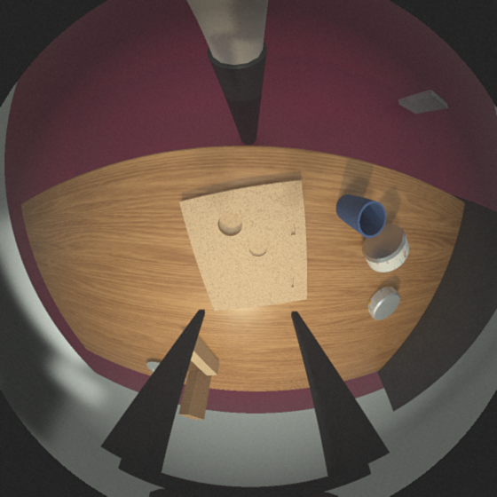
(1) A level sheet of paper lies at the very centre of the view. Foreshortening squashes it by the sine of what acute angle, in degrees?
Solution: 66°.
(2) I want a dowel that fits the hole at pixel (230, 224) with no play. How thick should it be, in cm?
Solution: 3.7 centimeters.
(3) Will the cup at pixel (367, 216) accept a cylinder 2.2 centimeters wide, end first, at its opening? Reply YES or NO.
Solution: YES.
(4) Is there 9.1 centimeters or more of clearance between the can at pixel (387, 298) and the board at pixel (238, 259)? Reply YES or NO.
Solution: YES.
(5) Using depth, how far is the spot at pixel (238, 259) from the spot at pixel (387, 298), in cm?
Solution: 33.6 centimeters.
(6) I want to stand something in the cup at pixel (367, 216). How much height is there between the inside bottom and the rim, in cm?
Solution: 6.9 centimeters.
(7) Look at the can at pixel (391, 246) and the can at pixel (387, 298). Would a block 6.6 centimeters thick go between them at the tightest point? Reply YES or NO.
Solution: YES.
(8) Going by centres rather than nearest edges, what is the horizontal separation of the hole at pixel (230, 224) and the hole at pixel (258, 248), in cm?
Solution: 5.8 centimeters.
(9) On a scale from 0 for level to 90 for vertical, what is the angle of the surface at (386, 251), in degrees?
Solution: 89°.
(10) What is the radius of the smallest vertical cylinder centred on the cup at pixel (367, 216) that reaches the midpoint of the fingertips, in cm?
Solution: 16.9 centimeters.
